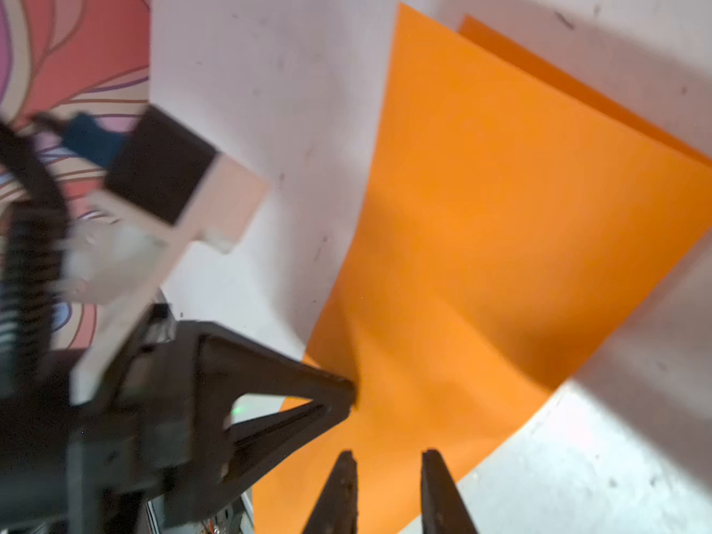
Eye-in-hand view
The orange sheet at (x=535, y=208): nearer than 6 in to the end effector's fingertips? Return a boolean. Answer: True
